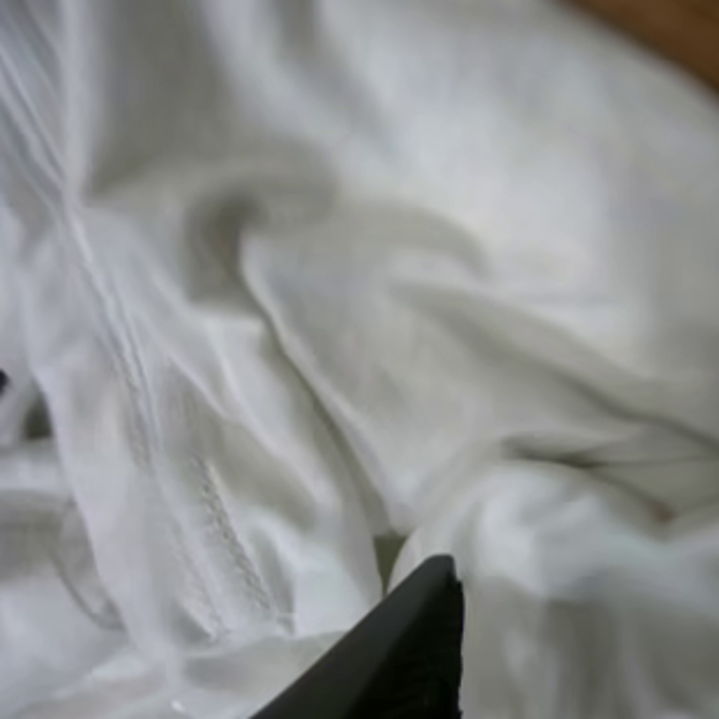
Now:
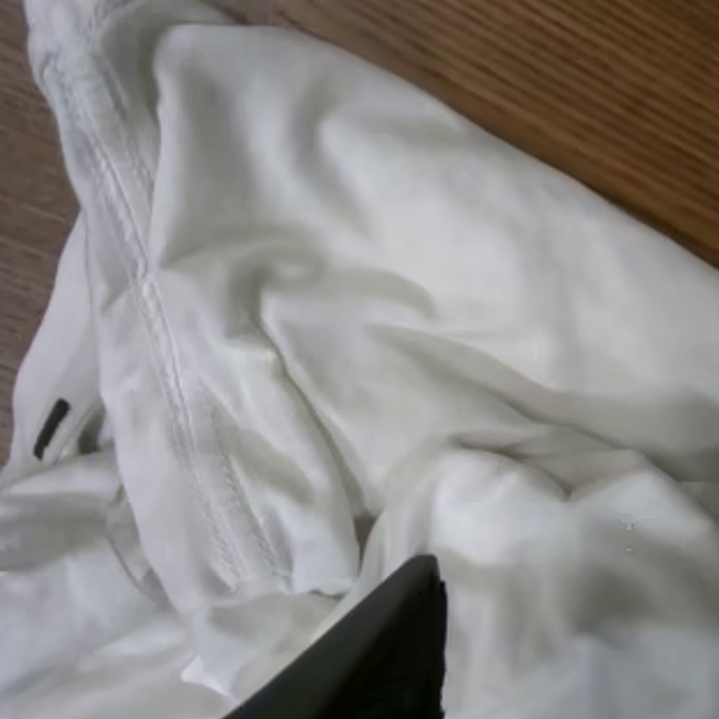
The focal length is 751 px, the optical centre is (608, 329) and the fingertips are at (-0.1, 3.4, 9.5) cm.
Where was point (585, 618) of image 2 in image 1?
[680, 688]
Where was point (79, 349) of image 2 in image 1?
[9, 305]
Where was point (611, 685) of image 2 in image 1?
out of view
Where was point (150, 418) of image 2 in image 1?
[101, 405]
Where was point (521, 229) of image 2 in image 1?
[610, 150]
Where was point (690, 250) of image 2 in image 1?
out of view
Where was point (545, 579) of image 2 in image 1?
[627, 628]
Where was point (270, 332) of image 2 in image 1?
[256, 293]
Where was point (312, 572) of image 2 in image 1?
[319, 613]
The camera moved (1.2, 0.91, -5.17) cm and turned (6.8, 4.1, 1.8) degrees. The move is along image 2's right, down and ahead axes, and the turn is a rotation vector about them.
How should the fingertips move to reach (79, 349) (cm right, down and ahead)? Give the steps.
Match in image 1: (9, 305)
Lens distortion: small
Without the rotation = (9, 305) rotated by (-6.8, -4.1, -1.8) degrees = (-87, 417)
Shift in x = -87 - 79 = -166 px
Pixels from centre = -87 - 608 = -695 px
Depth = (focal length × move right - pixels from centre × move ahead) / shift = (751 × 1.2 - (-695) × (-5.17)) / (-166) = (901.2 - 3593.15) / (-166) = -2691.95 / (-166) = 16.2 cm
Right of the camera ≈ -11.6 cm
Down from the camera ≈ 0.4 cm
Offset = (right, down, depth) - fingertips = (-11.6, 0.4, 16.2) - (-0.1, 3.4, 9.5) = (-11.5, -3.0, 6.7) cm
Would closing now pinch that exact spot? no
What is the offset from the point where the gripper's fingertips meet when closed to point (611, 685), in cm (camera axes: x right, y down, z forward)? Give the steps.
Match in image 1: out of view, so can't triangulate
Depth ≈ 18.8 cm
Right of the camera = (x - centre x) × depth / focal length = (611 - 608) × 18.8 / 751 = 0.1 cm
Down from the camera = (y - centre y) × depth / focal length = (685 - 329) × 18.8 / 751 = 8.9 cm
Offset = (right, down, depth) - fingertips = (0.1, 8.9, 18.8) - (-0.1, 3.4, 9.5) = (0.2, 5.5, 9.3) cm
Would closing now pinch that exact spot? no
